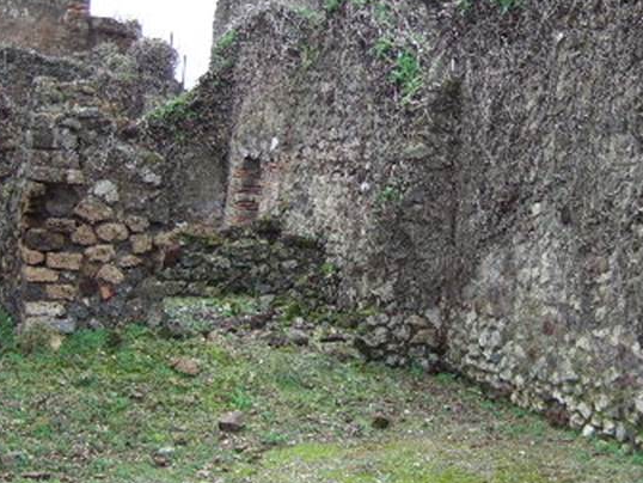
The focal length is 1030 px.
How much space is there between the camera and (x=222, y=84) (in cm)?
1675

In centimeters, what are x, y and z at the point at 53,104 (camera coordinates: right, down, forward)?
(-236, -121, 911)

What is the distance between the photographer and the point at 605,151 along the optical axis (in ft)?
25.6

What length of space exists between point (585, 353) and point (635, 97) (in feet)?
6.50

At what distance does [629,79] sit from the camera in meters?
7.58

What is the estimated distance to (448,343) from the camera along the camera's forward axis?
9.87 metres

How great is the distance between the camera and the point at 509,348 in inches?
350

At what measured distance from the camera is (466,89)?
9864mm

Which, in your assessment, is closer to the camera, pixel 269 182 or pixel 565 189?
pixel 565 189

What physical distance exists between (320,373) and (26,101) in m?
8.60

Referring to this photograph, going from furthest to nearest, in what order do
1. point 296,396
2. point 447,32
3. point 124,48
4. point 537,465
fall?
point 124,48 → point 447,32 → point 296,396 → point 537,465

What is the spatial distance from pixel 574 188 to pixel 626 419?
1.90 metres

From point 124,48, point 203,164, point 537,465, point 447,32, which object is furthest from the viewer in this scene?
point 124,48

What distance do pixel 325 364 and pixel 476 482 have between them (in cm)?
294

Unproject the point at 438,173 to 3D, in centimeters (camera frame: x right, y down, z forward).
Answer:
(113, -66, 995)

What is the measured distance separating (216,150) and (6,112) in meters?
5.82

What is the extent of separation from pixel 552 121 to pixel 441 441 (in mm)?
2856

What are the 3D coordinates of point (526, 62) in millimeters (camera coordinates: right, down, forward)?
(1810, -1576, 8940)

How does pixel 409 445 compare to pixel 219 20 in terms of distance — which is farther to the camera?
pixel 219 20

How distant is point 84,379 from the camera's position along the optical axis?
7.72m

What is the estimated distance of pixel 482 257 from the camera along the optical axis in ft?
31.0

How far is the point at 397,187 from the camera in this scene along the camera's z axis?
33.1 ft
